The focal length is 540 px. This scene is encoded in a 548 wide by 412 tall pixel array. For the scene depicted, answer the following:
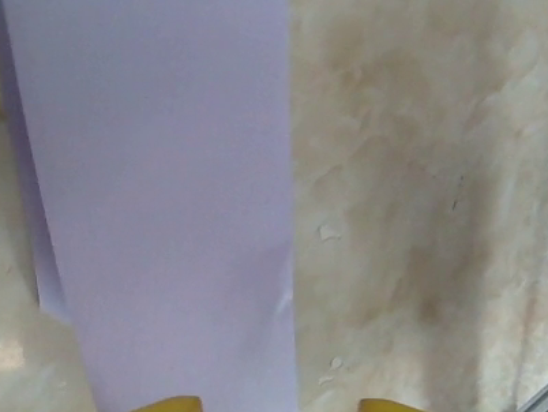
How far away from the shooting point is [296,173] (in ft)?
0.72

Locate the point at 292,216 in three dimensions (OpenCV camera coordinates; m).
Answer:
(0.008, 0.004, 0.224)

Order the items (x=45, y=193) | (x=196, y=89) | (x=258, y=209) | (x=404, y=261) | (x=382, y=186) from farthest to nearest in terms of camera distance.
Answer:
(x=404, y=261) > (x=382, y=186) > (x=258, y=209) > (x=196, y=89) > (x=45, y=193)

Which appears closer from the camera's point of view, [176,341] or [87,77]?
[87,77]

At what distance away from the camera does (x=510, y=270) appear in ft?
1.31

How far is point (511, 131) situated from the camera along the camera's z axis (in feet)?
1.15

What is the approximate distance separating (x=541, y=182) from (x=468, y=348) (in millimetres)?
140

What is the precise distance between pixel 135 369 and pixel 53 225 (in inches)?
2.39

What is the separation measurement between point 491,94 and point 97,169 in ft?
0.82

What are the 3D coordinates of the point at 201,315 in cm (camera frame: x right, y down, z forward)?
(-2.7, 4.1, 20.0)

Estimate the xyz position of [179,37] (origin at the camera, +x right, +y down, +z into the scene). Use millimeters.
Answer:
(-30, -53, 171)

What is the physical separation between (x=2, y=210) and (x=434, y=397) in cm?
30.6

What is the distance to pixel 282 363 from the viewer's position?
0.782ft

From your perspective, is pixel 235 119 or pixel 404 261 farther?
pixel 404 261

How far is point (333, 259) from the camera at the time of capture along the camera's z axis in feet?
0.82

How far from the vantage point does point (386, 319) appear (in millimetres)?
292

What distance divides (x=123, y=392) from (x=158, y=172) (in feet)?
0.25

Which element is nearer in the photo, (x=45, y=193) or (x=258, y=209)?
(x=45, y=193)

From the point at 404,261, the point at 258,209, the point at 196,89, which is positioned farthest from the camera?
the point at 404,261

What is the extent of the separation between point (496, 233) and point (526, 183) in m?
0.05

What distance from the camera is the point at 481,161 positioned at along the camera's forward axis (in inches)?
13.04

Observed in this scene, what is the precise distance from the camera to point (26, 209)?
149mm

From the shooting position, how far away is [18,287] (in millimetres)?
151
